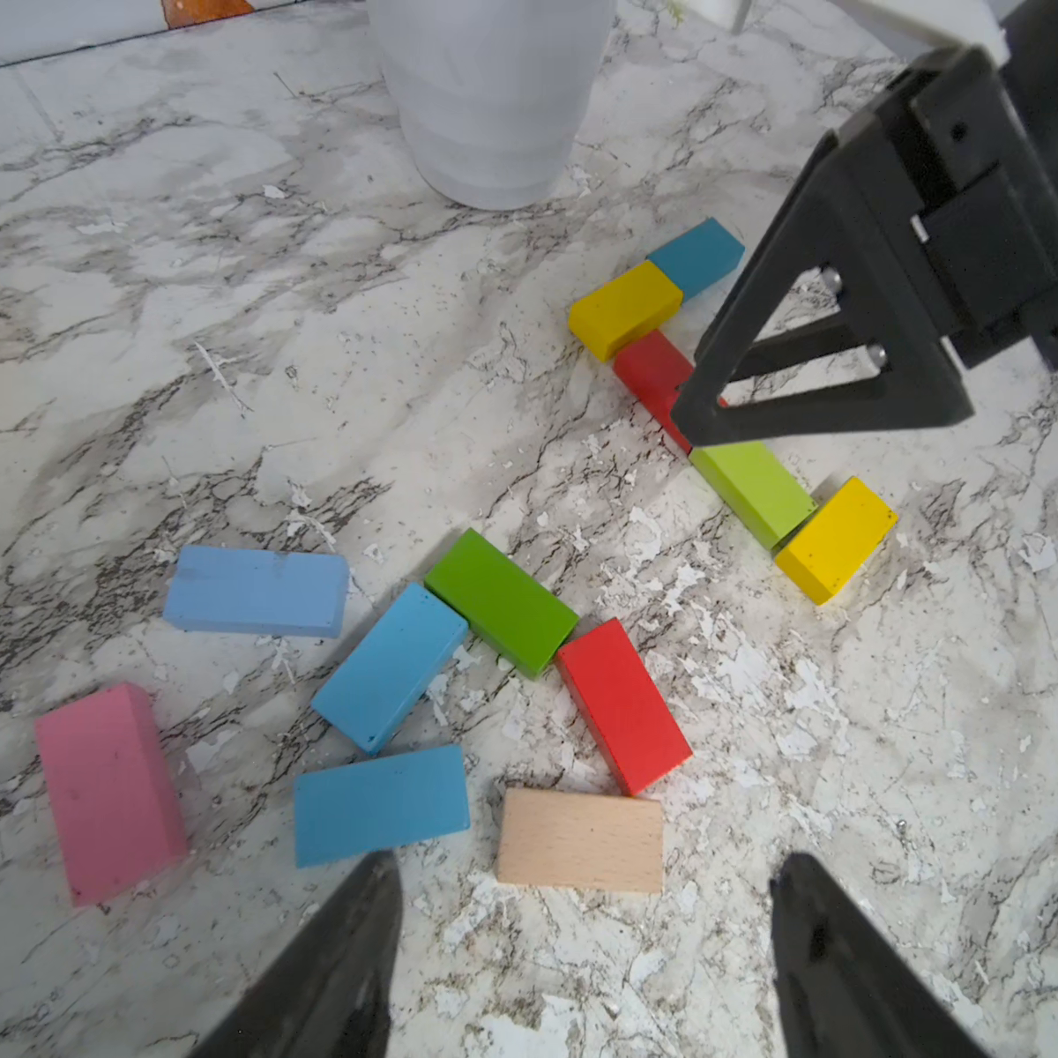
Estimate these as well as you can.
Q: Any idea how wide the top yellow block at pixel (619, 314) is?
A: 0.034 m
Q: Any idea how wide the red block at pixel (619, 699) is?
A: 0.031 m
